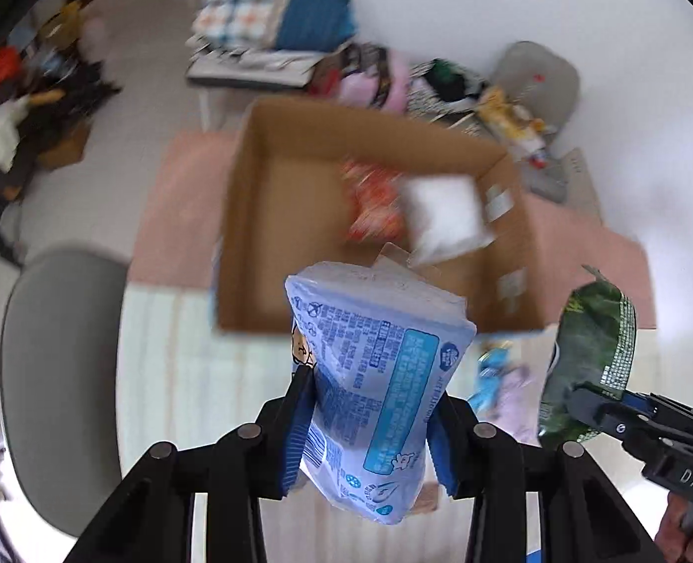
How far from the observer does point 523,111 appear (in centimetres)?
83.6

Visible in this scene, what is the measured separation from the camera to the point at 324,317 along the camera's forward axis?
0.328 feet

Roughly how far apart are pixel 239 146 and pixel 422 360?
10.39 inches

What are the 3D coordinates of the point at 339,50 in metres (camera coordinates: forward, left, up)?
(0.804, 0.038, 0.774)

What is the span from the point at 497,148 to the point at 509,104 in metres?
0.83

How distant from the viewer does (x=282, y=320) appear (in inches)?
12.76

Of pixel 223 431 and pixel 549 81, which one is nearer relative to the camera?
pixel 223 431

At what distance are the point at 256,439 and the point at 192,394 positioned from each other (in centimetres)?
27.8

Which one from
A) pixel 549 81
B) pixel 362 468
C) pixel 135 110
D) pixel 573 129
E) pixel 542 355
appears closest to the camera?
pixel 362 468

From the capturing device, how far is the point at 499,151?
345mm

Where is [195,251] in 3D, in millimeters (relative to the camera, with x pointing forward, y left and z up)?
(336, 183, 37)

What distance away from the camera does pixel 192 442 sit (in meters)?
0.28

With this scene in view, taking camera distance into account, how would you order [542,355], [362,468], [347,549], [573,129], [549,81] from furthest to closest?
1. [573,129]
2. [549,81]
3. [542,355]
4. [347,549]
5. [362,468]

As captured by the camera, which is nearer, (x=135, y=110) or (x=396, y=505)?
(x=396, y=505)

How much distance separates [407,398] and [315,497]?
29.7 cm

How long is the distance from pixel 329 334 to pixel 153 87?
1.88m

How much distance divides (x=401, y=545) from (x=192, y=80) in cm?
127.6

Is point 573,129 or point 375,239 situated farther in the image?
point 573,129

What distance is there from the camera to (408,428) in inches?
3.62

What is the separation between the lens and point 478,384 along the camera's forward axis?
0.36 meters

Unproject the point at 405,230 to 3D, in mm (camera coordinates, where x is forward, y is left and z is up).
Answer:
(359, -70, 61)

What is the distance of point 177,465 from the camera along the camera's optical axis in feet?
0.20

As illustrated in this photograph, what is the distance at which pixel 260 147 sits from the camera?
349 mm
